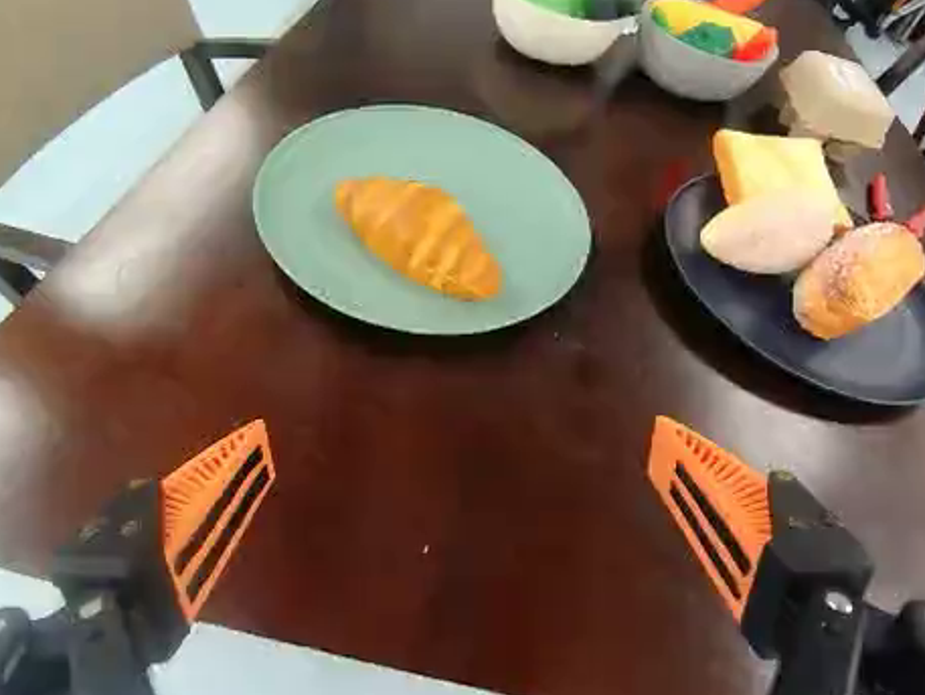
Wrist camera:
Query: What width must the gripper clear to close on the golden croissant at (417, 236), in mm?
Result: 67 mm.
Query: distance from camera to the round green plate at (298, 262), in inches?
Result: 12.8 in.
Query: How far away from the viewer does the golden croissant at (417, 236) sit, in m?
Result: 0.322 m.
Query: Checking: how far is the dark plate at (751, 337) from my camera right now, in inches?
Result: 14.4 in.
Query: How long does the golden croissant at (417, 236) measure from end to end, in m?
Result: 0.136 m.
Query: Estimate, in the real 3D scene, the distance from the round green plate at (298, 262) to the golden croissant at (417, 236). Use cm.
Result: 8.3 cm.
